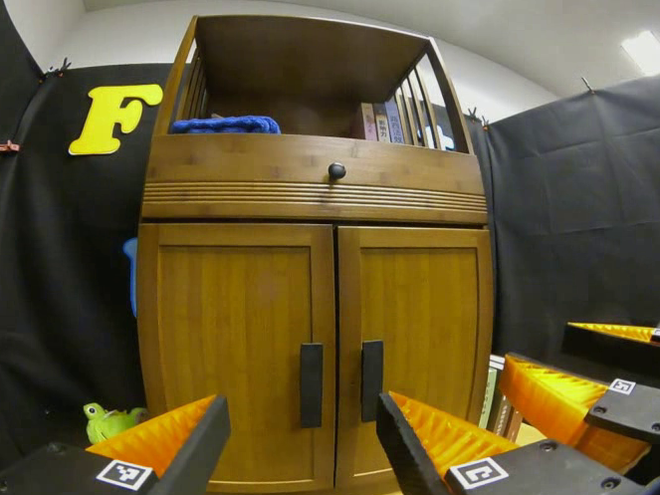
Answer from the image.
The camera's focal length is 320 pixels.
- deeper object, the spot at pixel (473,392) vs the spot at pixel (167,38): The spot at pixel (167,38)
- spatial distance the spot at pixel (314,54) to the spot at pixel (473,392): 37.6 inches
- Distance (the spot at pixel (194,390), the spot at pixel (216,51)): 34.3 inches
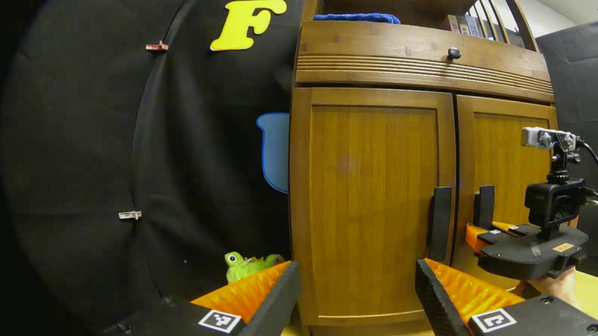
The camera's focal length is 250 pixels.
- deeper object, the spot at pixel (479,12) vs the spot at pixel (373,150): The spot at pixel (479,12)
- spatial distance the spot at pixel (375,70) to the spot at pixel (226,110): 25.3 inches
- Distance (the spot at pixel (373,150), the spot at pixel (417,24)): 29.4 inches
